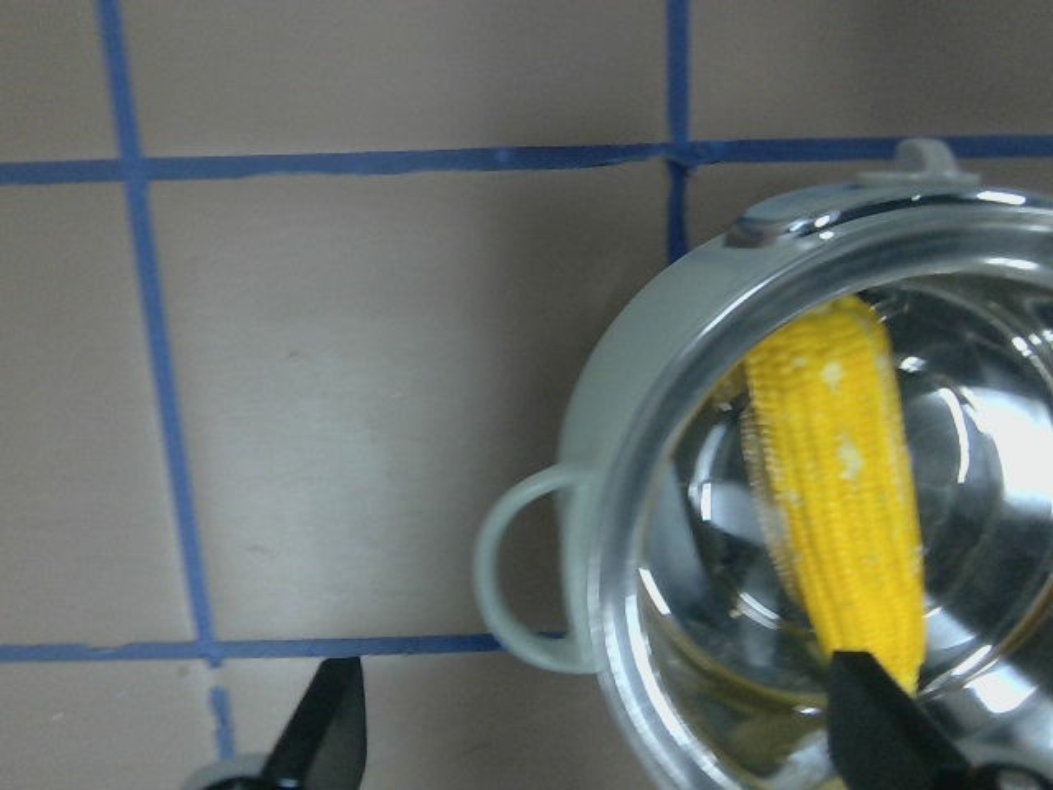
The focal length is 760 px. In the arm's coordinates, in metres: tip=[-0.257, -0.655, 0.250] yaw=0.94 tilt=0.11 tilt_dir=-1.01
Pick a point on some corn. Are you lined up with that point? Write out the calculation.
Corn: pixel (825, 423)
Going straight down, the gripper lands at: (579, 507)
Offset right in the image ~ 0.095 m
Offset up in the image ~ 0.017 m
Image right, in the arm's axes = (cos(yaw), sin(yaw)) = (cos(0.94), sin(0.94)) = (0.590, 0.808)
Image up, in the arm's axes = (-sin(yaw), cos(yaw)) = (-0.808, 0.590)
Move = offset right * image right + offset up * image up = 0.095 * (0.590, 0.808) + 0.017 * (-0.808, 0.590) = (0.042, 0.087) m
New position = tip + move = (-0.257, -0.655) + (0.042, 0.087) = (-0.215, -0.568) m
Length of the move = sqrt(0.042**2 + 0.087**2) = 0.097 m
Lined up (within 0.02 m)? 0.097 >= 0.02, so no
